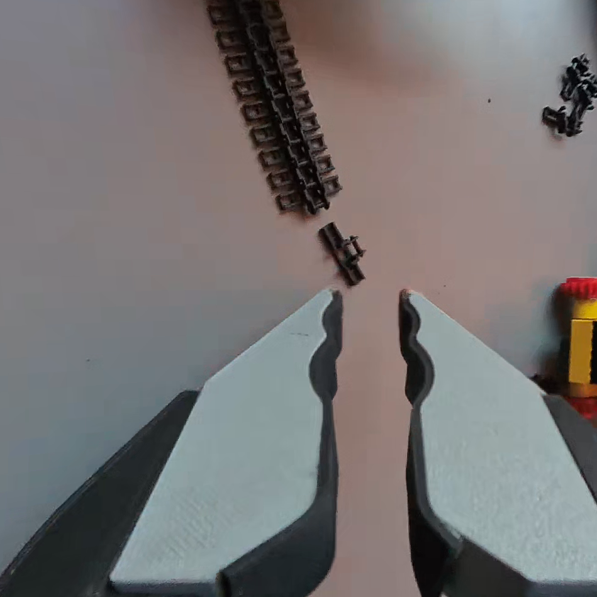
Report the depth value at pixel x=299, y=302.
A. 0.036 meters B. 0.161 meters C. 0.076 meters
B
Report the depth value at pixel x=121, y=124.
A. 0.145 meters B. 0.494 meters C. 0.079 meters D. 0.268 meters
A
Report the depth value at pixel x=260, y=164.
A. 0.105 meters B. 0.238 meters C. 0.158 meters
C
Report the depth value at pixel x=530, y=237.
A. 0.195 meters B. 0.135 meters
A
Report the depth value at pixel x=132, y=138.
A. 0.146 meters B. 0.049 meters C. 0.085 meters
A
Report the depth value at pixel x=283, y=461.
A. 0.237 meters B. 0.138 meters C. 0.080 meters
C
